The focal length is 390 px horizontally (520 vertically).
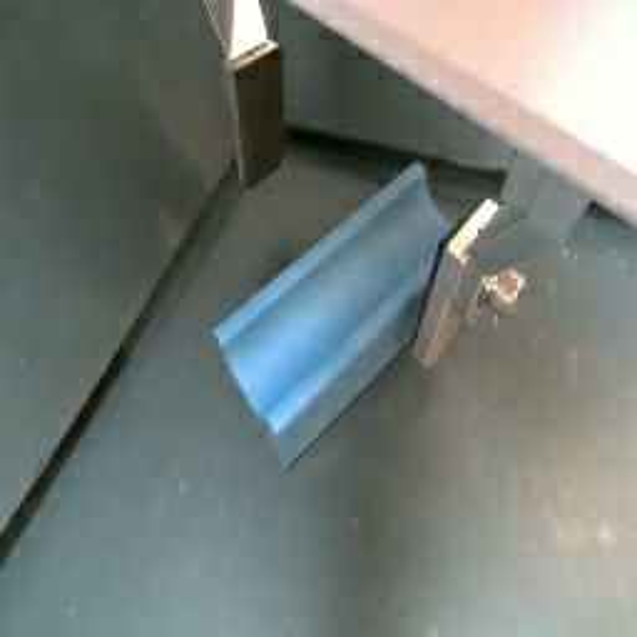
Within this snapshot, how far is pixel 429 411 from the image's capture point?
13.7cm

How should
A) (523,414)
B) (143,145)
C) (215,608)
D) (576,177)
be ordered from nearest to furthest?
(576,177) → (215,608) → (523,414) → (143,145)

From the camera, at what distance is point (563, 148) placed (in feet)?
0.200

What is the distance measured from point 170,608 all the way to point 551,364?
14.3 centimetres

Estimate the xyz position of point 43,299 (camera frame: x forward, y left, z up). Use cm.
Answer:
(13.5, 9.4, 0.6)

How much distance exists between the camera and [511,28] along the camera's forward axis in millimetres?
63

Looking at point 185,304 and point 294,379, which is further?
point 185,304

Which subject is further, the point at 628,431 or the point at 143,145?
the point at 143,145

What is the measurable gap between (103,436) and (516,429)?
0.146 metres

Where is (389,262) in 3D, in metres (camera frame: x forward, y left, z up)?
(0.152, -0.030, 0.017)

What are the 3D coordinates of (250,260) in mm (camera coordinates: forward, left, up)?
(176, 28, 21)

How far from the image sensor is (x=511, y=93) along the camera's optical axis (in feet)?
0.204

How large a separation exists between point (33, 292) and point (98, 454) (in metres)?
0.048

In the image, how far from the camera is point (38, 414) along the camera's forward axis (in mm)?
130

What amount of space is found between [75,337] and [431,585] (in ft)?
0.442

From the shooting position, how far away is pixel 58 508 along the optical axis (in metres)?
0.130

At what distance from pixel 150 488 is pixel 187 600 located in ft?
0.102

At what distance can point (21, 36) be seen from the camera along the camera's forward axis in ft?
0.463

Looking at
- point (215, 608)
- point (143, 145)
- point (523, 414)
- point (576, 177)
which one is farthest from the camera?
point (143, 145)

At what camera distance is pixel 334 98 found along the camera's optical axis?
0.196m

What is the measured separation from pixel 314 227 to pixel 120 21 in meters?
0.107

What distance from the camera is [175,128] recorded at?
0.583 ft

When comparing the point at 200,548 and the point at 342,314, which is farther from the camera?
the point at 342,314
